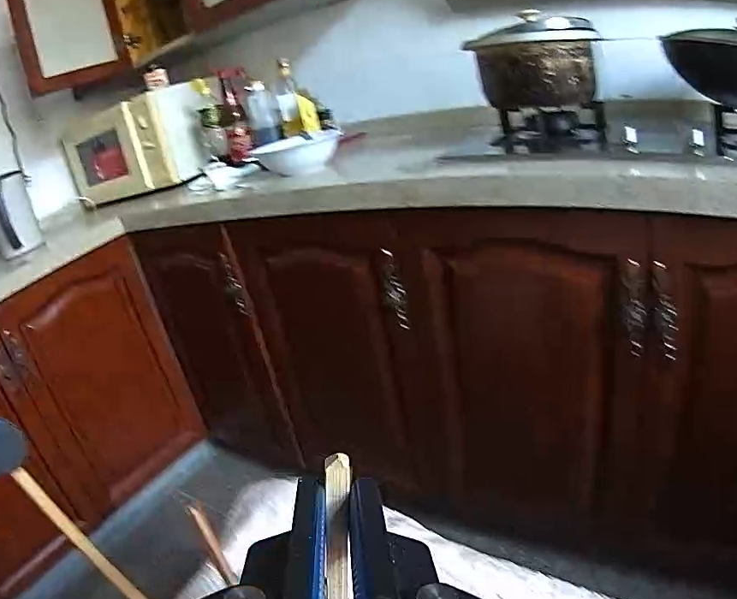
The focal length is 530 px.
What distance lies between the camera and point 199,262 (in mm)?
1175

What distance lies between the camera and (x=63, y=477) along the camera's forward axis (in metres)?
1.15

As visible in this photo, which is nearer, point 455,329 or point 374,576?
point 374,576

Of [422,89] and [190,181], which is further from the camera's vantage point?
[190,181]

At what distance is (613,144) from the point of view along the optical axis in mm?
763

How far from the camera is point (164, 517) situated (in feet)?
4.44

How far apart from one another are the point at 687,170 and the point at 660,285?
0.16 metres

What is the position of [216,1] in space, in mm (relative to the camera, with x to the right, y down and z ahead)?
(-363, -774, 1156)

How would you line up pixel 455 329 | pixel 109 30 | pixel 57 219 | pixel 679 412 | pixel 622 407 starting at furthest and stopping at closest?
pixel 57 219, pixel 109 30, pixel 455 329, pixel 622 407, pixel 679 412

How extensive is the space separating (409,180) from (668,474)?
64.3cm

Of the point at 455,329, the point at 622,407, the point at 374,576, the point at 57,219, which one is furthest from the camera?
the point at 57,219

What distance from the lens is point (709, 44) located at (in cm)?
59.6

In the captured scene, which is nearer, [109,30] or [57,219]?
[109,30]

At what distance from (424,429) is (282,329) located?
0.37 metres

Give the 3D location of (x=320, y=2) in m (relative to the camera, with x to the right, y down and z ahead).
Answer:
(-0.110, -0.795, 1.242)

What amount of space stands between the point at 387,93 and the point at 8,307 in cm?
110.6

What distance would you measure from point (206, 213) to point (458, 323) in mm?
577

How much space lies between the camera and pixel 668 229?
617 mm

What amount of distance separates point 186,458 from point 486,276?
114.5cm

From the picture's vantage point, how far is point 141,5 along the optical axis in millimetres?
1422

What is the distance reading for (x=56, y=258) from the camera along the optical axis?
44.22 inches

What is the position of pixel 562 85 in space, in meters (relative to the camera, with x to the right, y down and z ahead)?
(0.322, -0.359, 0.783)

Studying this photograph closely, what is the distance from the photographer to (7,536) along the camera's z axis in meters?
1.01
